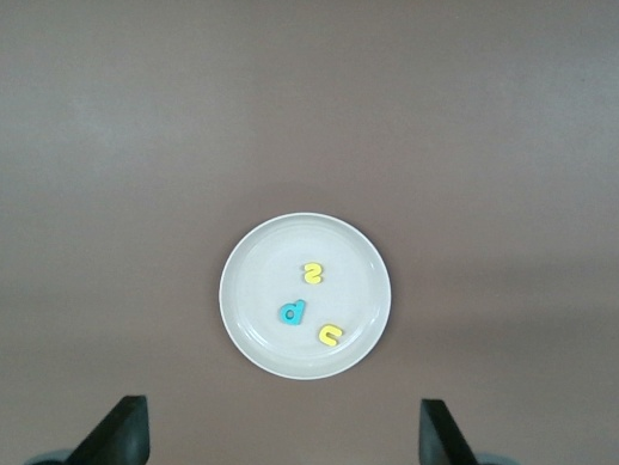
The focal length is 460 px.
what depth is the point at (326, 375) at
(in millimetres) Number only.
543
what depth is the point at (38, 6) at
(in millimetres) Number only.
528
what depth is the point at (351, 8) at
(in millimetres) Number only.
516
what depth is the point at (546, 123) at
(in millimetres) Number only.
522
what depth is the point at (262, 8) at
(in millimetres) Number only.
519
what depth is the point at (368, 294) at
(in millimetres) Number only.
540
